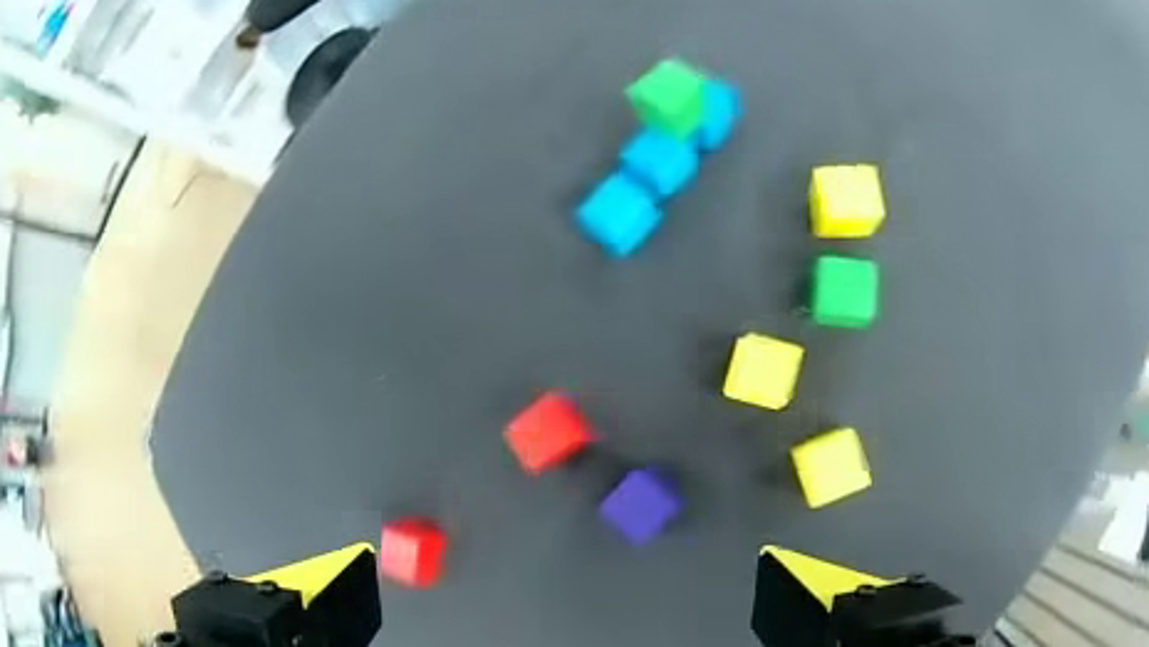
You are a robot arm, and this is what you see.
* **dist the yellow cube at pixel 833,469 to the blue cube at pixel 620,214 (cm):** 17.4
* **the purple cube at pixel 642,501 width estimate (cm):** 3.5
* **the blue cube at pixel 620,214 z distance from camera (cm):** 27.8
